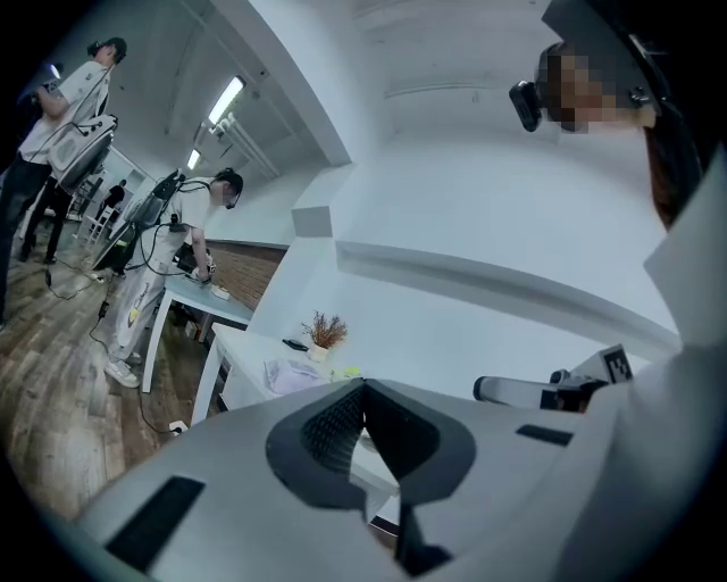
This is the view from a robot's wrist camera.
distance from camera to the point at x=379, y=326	93.2 centimetres
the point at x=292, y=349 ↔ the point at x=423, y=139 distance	210.0 centimetres
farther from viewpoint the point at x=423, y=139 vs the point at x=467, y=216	The point at x=423, y=139
